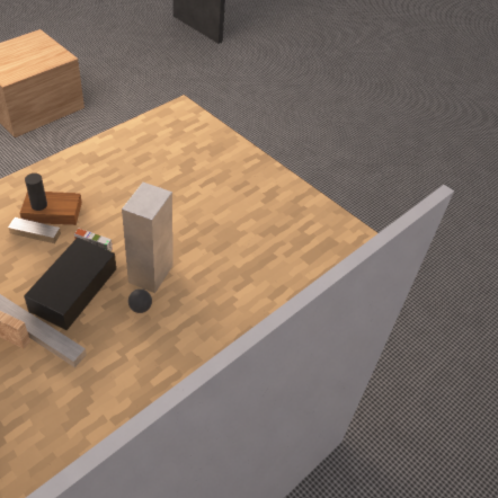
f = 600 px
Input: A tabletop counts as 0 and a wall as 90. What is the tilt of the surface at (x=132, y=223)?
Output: approx. 90°
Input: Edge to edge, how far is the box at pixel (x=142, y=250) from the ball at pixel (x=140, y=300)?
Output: approx. 1.7 centimeters
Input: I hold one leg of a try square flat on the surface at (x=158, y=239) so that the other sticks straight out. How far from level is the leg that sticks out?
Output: approx. 0°
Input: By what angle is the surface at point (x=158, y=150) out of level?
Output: approx. 0°
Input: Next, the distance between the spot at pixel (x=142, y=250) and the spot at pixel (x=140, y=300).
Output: approx. 8.2 centimeters
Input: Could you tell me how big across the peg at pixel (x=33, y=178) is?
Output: approx. 3.1 centimeters
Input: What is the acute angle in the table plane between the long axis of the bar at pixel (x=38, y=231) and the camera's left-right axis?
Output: approx. 12°
